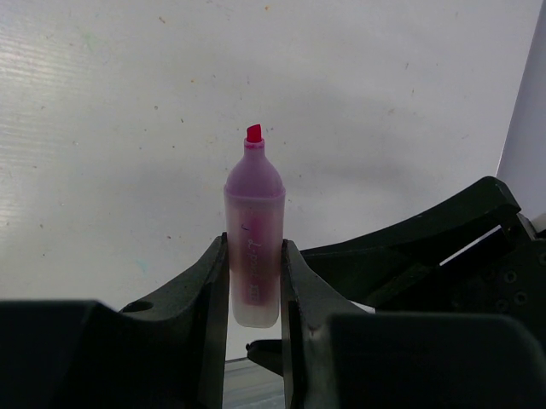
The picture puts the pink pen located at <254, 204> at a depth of 125 millimeters.
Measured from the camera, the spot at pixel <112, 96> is 288 millimeters away.
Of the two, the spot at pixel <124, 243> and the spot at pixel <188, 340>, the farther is the spot at pixel <124, 243>.
